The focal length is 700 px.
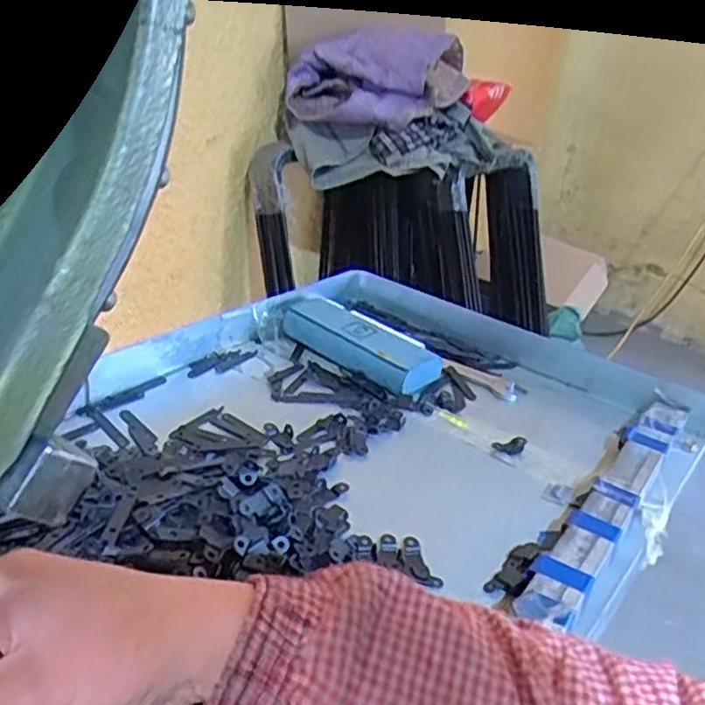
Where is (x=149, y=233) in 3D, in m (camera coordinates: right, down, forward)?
(-0.416, -0.244, 1.424)

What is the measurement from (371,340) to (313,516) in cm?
22.1

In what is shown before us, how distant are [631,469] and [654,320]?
2429mm

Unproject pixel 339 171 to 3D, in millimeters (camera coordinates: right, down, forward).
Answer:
(-27, -386, 1487)

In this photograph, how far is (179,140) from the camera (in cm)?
139.4

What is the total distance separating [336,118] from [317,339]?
0.95 meters

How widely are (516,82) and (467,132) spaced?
1305 mm

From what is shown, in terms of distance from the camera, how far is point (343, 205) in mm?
1744

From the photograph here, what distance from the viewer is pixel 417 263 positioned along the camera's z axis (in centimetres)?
173.8

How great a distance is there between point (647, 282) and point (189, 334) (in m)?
2.44

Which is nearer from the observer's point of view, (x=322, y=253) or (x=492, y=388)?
(x=492, y=388)

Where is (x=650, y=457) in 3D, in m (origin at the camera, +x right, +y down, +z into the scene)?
(0.228, 0.081, 0.534)

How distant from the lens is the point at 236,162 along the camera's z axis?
1544 millimetres

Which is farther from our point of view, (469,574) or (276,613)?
(469,574)

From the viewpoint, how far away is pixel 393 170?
1475 millimetres

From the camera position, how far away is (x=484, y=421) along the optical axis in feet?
1.97

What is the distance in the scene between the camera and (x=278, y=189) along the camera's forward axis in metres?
1.47

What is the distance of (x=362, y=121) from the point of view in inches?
57.08

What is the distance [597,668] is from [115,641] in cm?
19.7

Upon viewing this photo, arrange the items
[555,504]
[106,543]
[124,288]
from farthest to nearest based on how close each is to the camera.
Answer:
1. [124,288]
2. [555,504]
3. [106,543]

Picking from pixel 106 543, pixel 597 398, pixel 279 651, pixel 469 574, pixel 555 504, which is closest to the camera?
pixel 279 651

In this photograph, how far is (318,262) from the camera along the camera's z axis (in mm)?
1891
